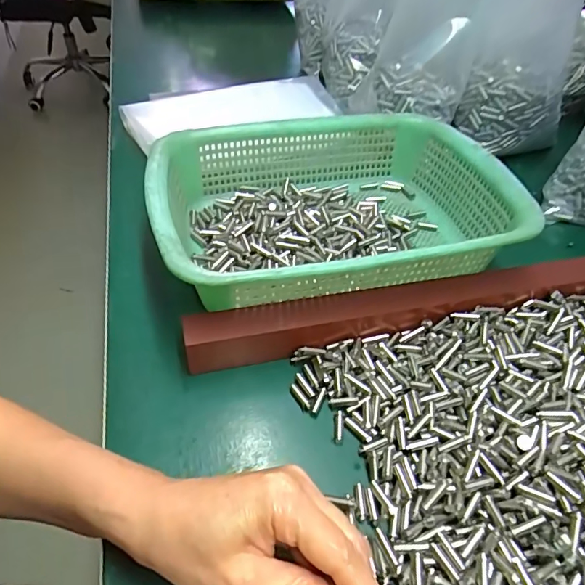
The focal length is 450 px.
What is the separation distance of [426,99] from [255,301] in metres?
0.35

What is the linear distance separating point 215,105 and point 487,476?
1.735 ft

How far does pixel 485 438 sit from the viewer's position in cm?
29.4

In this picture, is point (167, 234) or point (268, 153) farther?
point (268, 153)

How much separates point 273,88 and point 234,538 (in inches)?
22.79

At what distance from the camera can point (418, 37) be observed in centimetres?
50.9

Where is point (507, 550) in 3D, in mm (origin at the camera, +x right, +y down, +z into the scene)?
(116, 139, 244)

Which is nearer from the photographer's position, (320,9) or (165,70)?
(320,9)

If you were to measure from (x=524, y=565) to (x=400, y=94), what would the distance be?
1.528ft

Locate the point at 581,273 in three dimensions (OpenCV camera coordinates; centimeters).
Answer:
(24.3, -1.6, 38.0)

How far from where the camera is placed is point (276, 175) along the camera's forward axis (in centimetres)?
47.7

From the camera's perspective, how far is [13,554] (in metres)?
0.44

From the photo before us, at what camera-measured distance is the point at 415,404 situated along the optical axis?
0.32 meters

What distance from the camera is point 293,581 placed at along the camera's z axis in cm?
19.7

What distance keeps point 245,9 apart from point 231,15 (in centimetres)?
3.4

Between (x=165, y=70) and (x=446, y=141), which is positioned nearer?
(x=446, y=141)

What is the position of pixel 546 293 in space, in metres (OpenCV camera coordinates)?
(0.209, 0.001, 0.373)

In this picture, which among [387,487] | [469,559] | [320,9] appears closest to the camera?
[469,559]

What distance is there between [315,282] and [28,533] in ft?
1.29

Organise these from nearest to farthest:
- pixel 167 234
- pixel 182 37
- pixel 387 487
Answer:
pixel 387 487, pixel 167 234, pixel 182 37

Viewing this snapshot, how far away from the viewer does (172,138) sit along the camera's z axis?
421 mm

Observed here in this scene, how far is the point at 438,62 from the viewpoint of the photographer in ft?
1.75

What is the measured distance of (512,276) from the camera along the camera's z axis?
0.38 m
